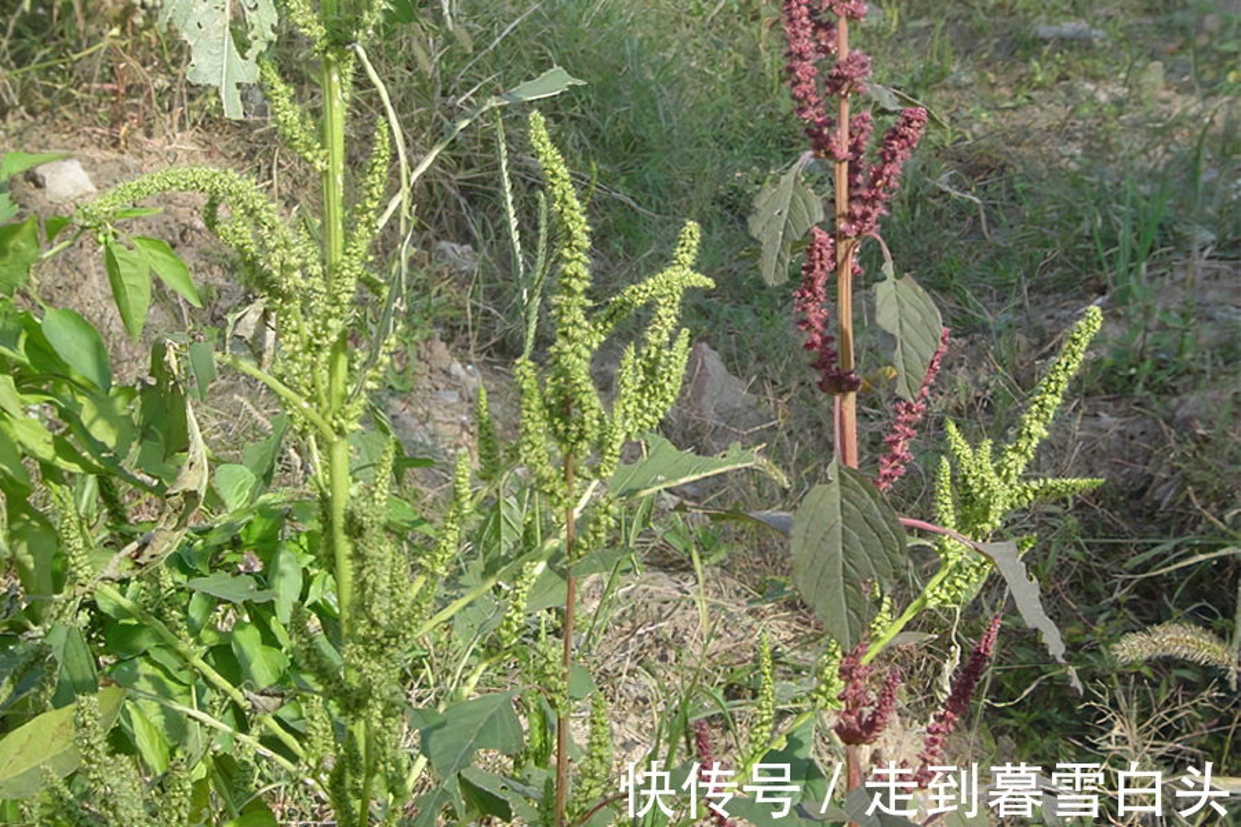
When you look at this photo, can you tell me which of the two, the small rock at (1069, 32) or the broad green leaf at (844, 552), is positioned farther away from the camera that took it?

The small rock is the farther one.

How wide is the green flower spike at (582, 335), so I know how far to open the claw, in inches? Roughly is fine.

About 4 inches, judging by the image.

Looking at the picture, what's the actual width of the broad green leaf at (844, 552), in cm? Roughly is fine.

Somewhere near 7 centimeters.

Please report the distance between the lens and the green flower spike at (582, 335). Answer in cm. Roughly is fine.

It's 93 centimeters away.

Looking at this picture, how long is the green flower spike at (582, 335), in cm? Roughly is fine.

around 24 centimeters

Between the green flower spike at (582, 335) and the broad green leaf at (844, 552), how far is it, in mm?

About 221 millimeters.

